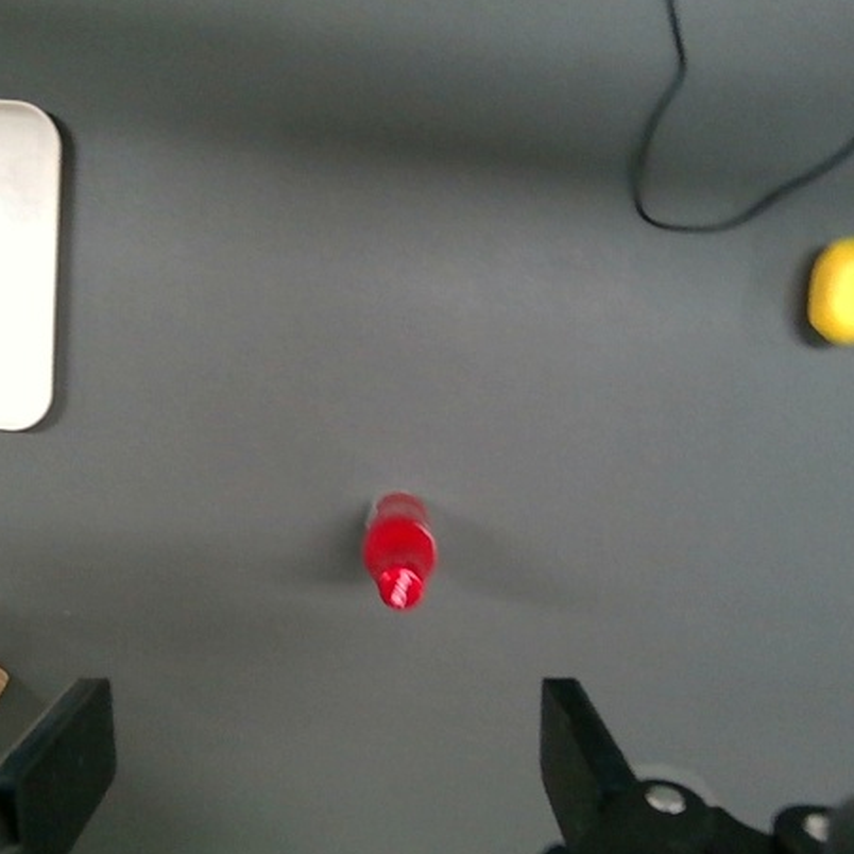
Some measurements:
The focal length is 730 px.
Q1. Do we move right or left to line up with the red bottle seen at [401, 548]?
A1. Should be right.

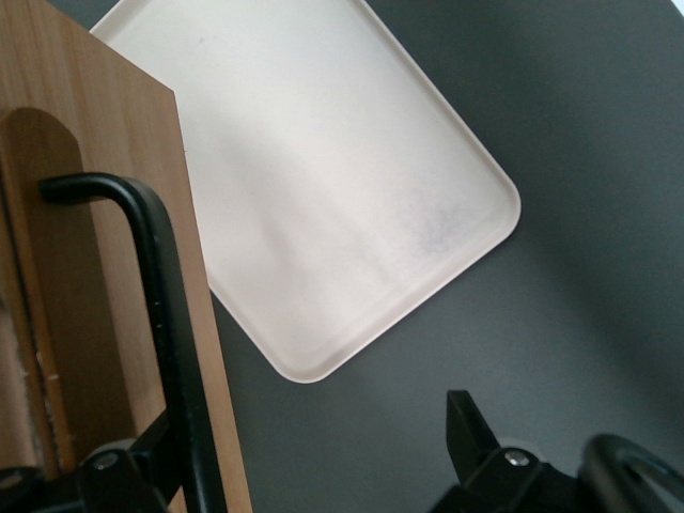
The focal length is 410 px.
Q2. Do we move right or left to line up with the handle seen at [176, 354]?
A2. Should be left.

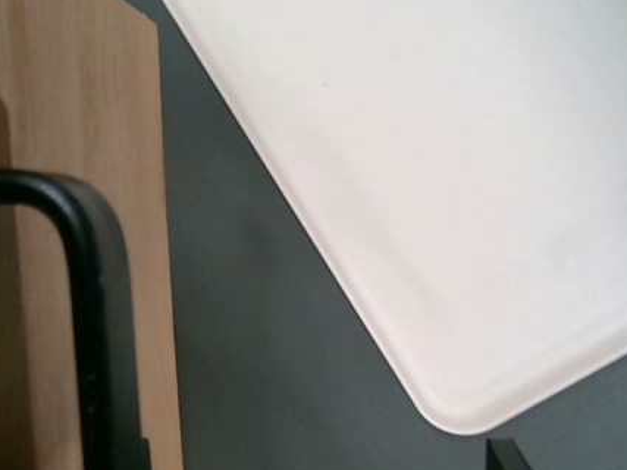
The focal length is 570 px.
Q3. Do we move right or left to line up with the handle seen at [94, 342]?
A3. Should be left.

